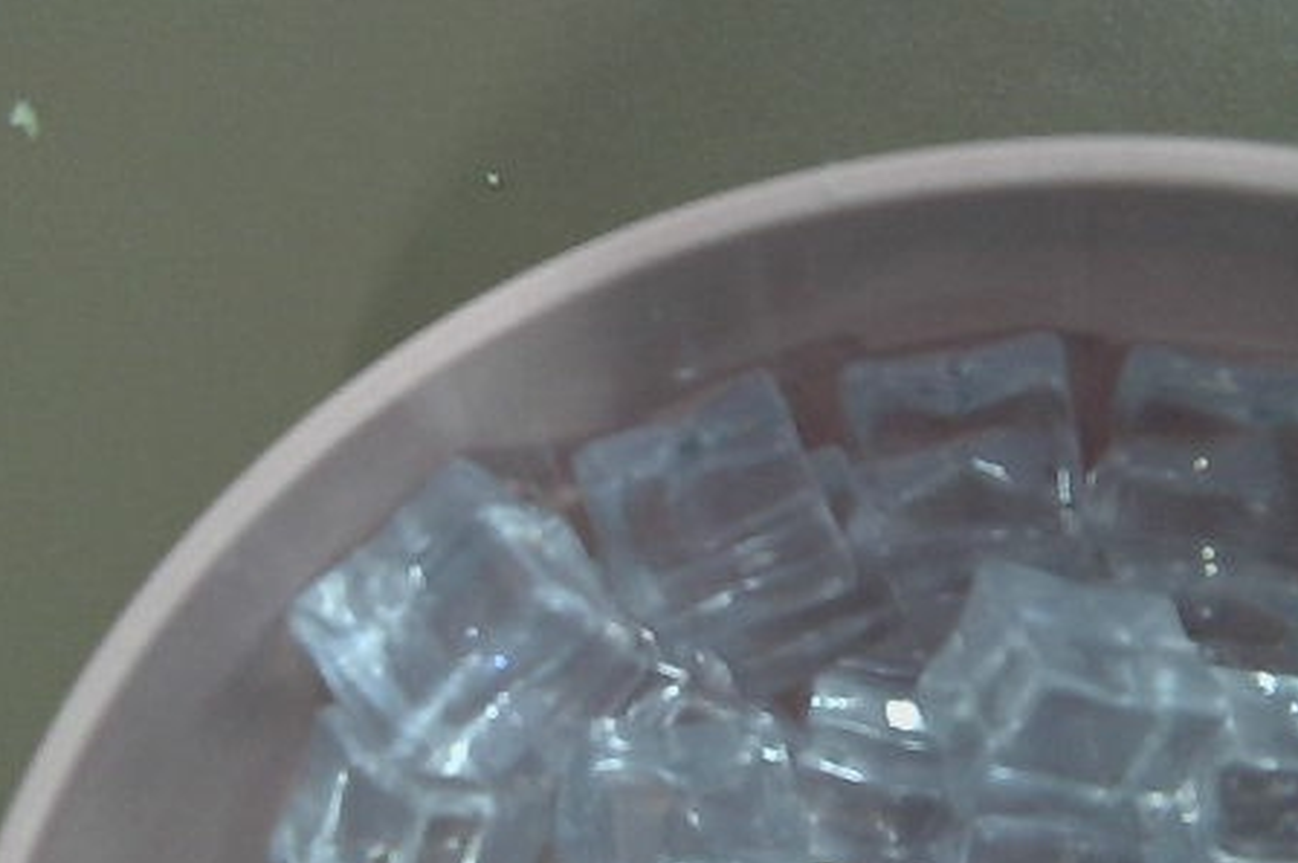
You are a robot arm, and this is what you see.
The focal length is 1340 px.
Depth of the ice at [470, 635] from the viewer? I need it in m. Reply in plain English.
The ice at [470, 635] appears at a camera distance of 0.144 meters.
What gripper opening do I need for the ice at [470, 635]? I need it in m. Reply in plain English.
The true width of the ice at [470, 635] is 0.030 meters.
